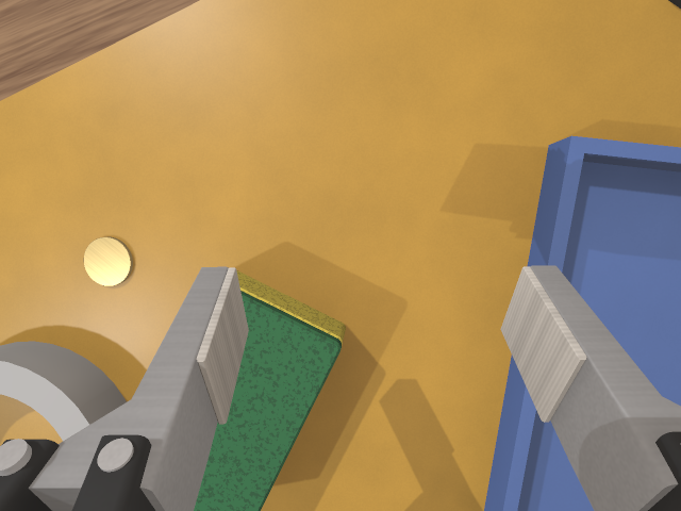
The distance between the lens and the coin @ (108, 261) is 18 cm.
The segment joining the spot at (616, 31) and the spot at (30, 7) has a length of 25 cm.
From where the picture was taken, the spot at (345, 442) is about 19 cm away.
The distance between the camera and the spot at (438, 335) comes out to 18 cm.
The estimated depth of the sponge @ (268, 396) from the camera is 15 cm.
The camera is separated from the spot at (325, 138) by 17 cm.
